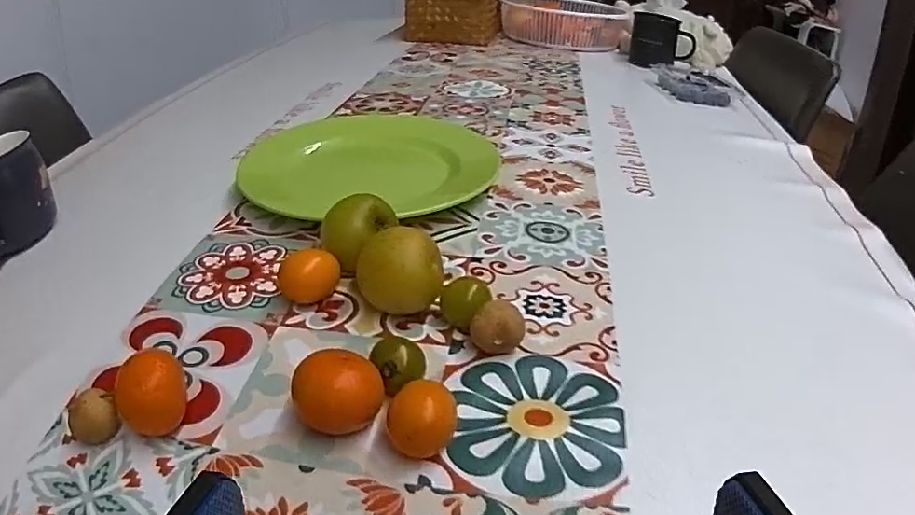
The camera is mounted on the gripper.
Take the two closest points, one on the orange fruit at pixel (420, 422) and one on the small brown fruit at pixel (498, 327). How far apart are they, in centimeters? 5.3
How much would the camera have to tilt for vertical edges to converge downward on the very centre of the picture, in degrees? 58
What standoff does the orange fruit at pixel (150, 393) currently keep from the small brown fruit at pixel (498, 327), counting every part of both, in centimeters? 14.8
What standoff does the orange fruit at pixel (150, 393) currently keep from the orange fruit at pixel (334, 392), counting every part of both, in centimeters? 5.4
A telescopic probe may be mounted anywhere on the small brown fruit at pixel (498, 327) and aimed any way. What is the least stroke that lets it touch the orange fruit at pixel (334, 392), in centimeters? 6.5
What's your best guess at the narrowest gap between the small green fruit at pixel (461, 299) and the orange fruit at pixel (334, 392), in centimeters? 7.4
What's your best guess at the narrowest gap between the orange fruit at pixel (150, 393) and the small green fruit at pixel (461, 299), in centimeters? 14.3
